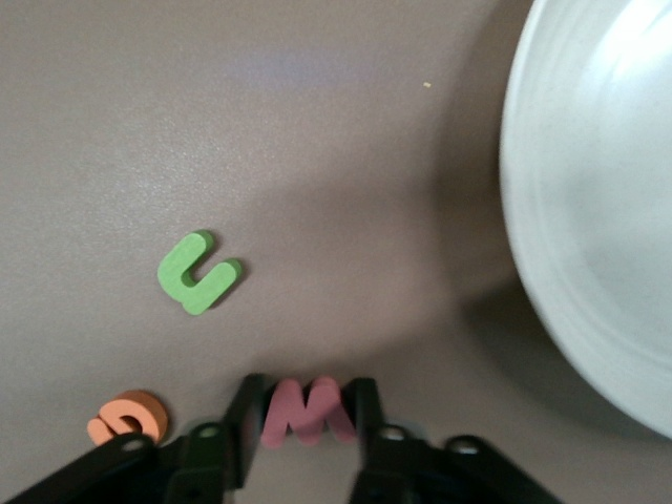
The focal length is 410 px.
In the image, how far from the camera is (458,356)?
0.151 metres

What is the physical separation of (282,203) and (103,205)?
66 millimetres

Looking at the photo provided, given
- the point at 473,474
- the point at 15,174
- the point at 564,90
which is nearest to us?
the point at 473,474

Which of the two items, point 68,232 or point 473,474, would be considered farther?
point 68,232

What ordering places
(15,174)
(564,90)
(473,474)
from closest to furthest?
1. (473,474)
2. (564,90)
3. (15,174)

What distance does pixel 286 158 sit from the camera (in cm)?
14.2

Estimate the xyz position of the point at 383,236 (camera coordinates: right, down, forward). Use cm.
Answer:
(1.6, -0.6, 14.5)

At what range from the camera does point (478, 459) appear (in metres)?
0.103

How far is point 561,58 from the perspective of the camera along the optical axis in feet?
0.402

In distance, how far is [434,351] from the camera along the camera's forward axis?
0.495ft

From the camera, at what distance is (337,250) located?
0.480ft

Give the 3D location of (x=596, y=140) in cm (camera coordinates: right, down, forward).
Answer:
(8.4, -3.7, 13.1)

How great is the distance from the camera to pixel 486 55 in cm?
13.4

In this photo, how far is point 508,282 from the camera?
14.5 centimetres

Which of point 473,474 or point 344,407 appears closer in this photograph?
point 473,474

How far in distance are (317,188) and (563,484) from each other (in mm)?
149

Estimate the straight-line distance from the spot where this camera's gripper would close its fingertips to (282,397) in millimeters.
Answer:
18

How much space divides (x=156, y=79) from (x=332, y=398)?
0.129m

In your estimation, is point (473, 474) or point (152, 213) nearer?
point (473, 474)

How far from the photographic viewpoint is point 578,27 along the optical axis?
0.400ft

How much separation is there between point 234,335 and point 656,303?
0.493 ft

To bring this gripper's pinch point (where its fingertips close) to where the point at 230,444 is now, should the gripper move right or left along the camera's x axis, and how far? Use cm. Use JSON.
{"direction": "left", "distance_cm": 2.1}

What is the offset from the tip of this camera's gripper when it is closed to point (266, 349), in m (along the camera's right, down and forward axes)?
(-0.016, -0.024, -0.011)

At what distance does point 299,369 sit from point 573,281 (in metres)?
0.101

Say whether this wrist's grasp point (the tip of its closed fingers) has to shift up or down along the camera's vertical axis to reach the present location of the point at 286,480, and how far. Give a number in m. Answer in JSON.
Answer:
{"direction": "down", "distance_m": 0.031}

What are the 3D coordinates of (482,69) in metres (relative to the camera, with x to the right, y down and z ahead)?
(0.048, -0.061, 0.135)

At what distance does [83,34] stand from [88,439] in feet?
0.498
